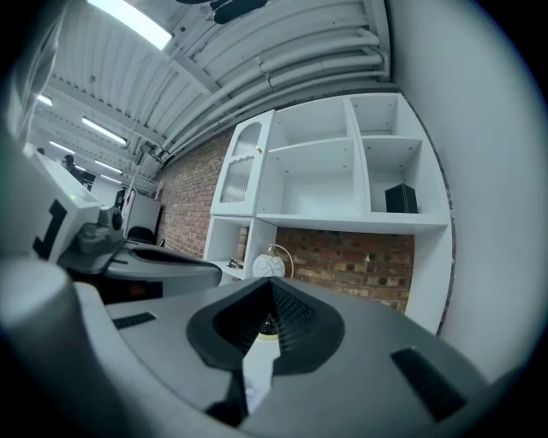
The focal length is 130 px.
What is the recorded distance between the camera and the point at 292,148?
526 millimetres

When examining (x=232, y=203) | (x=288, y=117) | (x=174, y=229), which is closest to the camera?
(x=232, y=203)

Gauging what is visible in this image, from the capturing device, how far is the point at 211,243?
62.7cm

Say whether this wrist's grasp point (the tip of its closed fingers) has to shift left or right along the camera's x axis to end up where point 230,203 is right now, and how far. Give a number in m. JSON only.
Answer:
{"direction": "left", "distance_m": 0.192}

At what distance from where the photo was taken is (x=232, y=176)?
2.114 feet

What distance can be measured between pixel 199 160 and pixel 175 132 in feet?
2.209

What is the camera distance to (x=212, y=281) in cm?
11.2

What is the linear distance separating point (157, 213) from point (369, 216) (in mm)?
2777

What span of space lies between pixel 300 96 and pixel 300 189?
42.05 inches

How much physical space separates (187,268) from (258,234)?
0.453m

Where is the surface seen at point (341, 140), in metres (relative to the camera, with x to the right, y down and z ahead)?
(0.260, -0.281, 0.426)

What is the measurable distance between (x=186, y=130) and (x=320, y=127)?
2095 mm

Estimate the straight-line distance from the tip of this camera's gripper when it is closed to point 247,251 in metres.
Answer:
0.412

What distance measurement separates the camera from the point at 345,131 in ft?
2.147

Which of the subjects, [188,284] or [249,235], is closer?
[188,284]

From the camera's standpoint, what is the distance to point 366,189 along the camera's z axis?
0.351 m

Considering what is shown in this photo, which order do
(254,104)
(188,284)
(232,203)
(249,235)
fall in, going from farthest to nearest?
(254,104)
(232,203)
(249,235)
(188,284)

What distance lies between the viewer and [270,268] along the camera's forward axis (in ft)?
1.437

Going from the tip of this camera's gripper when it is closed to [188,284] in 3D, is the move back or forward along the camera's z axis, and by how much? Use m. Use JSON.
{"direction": "back", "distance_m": 0.019}

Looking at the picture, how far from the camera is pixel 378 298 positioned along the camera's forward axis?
44.2 cm

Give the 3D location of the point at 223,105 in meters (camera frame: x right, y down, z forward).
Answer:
(-0.554, -1.207, 1.139)

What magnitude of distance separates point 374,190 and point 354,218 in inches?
13.24

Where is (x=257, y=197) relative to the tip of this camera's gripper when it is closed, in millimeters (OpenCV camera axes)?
(-61, -122, 428)

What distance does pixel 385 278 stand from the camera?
454mm

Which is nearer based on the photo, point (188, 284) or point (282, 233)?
point (188, 284)

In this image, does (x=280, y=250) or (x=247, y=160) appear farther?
(x=280, y=250)

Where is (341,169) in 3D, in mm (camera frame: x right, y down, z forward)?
(347, -225, 601)
